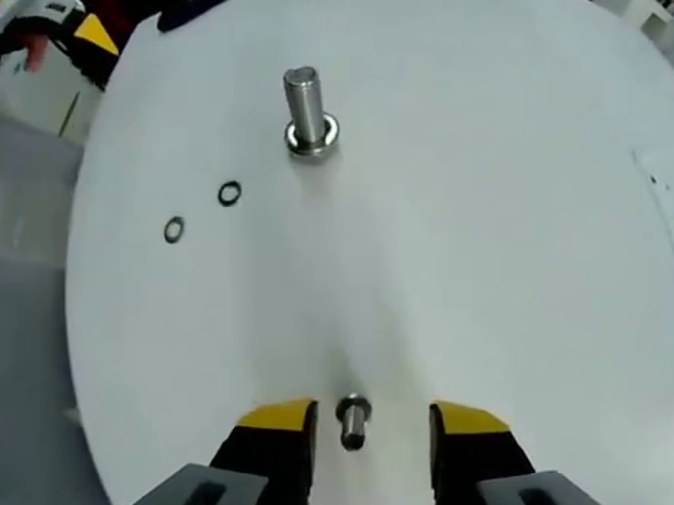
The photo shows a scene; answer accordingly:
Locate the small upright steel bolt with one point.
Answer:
(352, 423)

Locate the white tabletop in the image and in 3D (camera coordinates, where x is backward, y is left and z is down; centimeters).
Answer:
(509, 209), at (-18.6, -11.8, -3.2)

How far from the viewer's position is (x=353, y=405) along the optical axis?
15.0 centimetres

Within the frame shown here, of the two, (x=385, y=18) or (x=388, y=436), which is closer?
(x=388, y=436)

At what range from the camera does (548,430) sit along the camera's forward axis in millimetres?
138

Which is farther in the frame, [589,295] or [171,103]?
[171,103]

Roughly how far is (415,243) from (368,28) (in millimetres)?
240

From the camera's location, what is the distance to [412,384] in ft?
0.517

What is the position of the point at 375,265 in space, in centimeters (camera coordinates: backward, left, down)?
(-18.0, -2.3, 0.8)

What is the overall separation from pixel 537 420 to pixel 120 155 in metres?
0.397

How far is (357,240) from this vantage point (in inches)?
7.30

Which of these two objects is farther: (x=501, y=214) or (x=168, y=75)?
(x=168, y=75)

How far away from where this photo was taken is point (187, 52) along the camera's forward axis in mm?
268

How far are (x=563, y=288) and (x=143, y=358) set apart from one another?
292mm

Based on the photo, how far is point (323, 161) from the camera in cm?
20.4

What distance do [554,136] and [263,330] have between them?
0.908 ft

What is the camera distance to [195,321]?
0.177 meters

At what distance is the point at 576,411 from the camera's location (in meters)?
0.139

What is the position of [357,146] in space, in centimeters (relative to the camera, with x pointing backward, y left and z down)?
(-20.6, -1.4, -7.4)

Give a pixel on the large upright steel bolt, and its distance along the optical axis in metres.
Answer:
(307, 106), 0.158 metres
